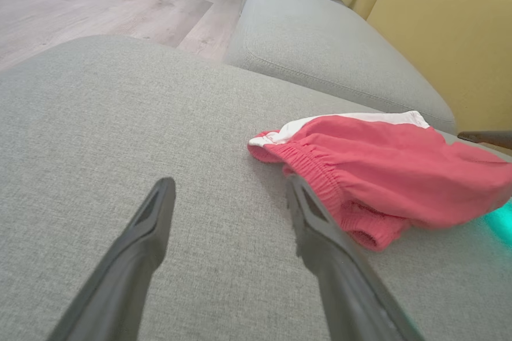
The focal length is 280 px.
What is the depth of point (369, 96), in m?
0.602
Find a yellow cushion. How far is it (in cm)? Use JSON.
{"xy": [492, 26], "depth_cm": 66.8}
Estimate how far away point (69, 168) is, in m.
0.203
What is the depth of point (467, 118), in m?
0.667
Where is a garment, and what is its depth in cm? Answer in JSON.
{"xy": [394, 180], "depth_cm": 19.9}
